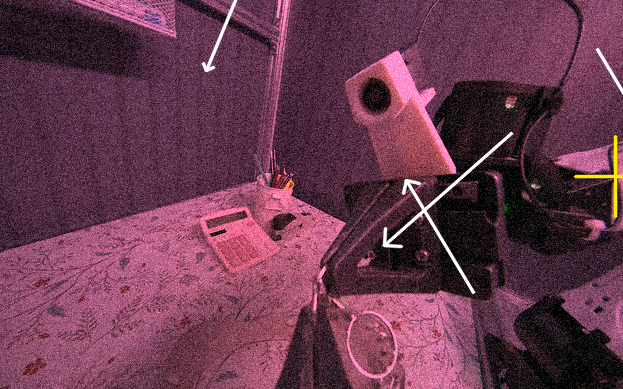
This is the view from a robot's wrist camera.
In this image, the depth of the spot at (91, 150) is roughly 42.0 centimeters.
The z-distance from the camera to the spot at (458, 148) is 18.6 centimeters.
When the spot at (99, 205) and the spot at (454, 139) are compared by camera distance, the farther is the spot at (99, 205).
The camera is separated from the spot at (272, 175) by 56.2 centimeters.
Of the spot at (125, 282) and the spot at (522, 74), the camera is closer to the spot at (125, 282).
